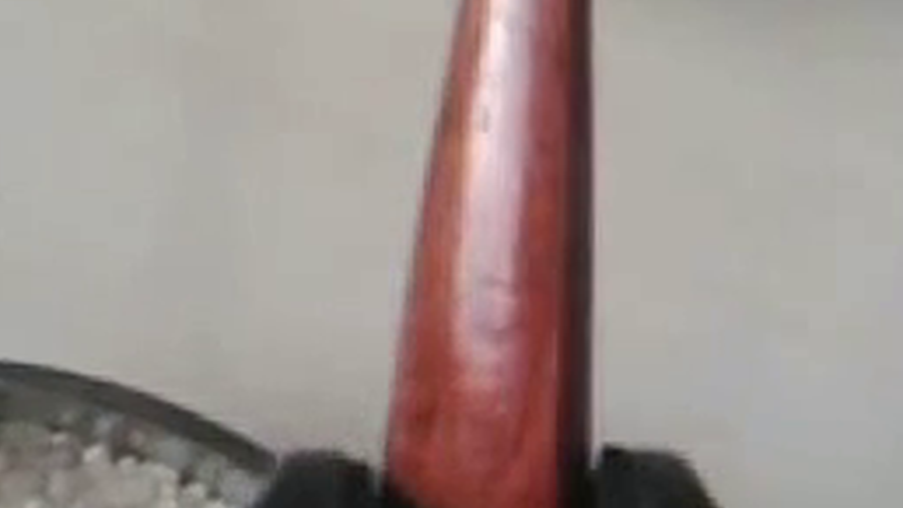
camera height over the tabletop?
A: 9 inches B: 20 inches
A
